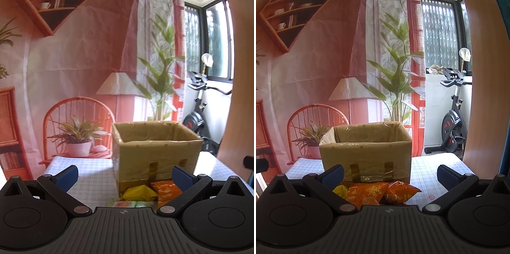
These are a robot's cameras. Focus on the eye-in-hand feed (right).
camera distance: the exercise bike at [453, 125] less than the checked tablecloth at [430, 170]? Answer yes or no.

no

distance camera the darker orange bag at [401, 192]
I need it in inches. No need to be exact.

Depth: 16 in.

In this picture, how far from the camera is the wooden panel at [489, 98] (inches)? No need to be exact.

It's 18 in away.

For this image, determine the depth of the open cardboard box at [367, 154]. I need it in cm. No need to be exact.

Close to 44 cm.

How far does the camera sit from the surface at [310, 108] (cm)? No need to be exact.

Estimated at 75 cm.

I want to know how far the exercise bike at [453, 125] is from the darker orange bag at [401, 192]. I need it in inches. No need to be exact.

I get 48 in.

